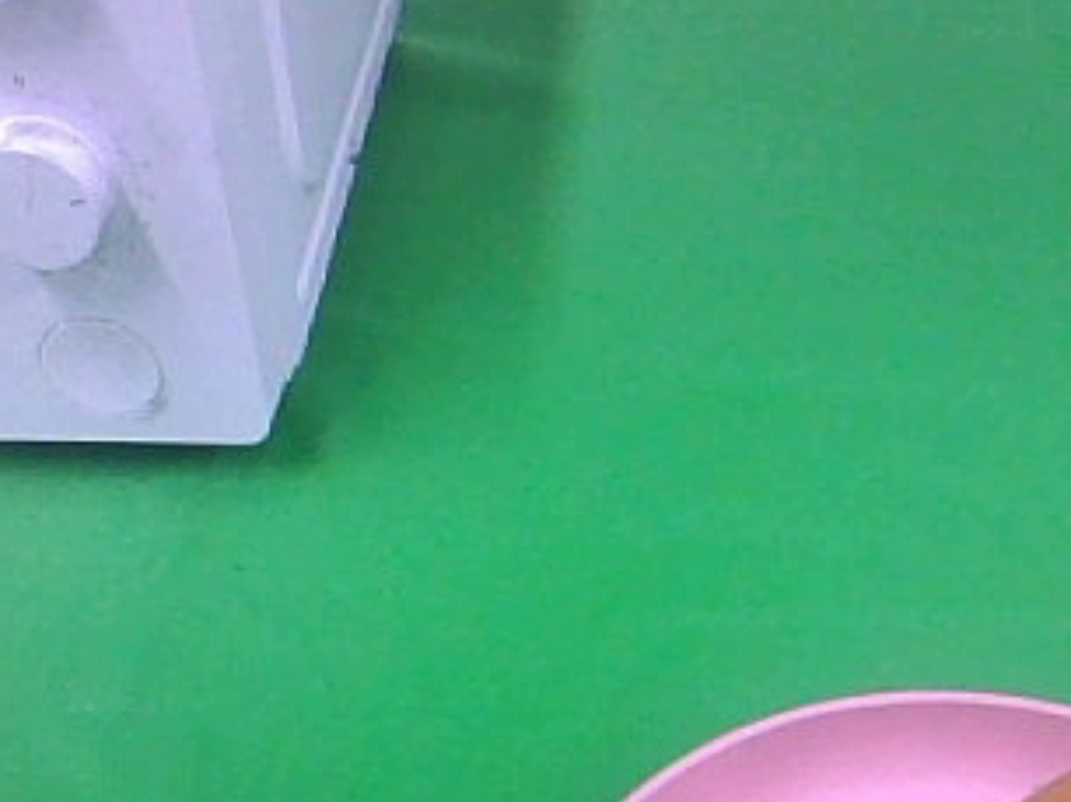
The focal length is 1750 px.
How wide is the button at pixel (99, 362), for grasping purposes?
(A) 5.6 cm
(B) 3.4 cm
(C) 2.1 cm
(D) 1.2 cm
B
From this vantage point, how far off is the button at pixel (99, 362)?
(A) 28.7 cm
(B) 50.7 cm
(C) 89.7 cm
B
